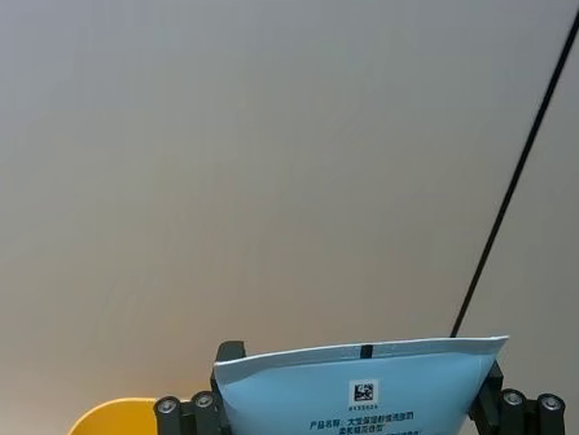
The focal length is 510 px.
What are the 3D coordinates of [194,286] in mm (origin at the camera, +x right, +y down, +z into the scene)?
(-58, 43, 315)

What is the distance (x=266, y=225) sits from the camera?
0.285 metres

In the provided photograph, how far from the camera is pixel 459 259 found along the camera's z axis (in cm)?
28.5

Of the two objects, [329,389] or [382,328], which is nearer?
[329,389]

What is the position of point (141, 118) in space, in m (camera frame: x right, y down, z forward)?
(-0.072, -0.048, 0.258)

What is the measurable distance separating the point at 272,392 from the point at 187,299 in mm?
194

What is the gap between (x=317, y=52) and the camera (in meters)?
0.231

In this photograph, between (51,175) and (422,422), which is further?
(51,175)

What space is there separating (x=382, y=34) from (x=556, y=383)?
266 millimetres

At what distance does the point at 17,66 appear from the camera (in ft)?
0.823

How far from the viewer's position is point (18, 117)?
265 millimetres

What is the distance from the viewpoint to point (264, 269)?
0.992 feet

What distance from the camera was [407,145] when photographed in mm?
251

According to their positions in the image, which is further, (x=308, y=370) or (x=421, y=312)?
(x=421, y=312)

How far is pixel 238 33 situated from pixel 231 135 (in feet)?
0.161

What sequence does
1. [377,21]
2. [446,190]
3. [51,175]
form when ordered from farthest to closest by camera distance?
[51,175], [446,190], [377,21]

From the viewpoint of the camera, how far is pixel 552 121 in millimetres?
235

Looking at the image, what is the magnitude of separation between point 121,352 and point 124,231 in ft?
0.347

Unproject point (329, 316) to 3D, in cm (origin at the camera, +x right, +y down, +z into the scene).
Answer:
(2.6, 6.3, 31.8)

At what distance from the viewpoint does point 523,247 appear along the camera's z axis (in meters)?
0.276

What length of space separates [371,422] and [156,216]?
0.190m

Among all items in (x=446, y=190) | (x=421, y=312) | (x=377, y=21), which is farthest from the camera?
(x=421, y=312)

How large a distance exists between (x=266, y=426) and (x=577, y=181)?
0.204m
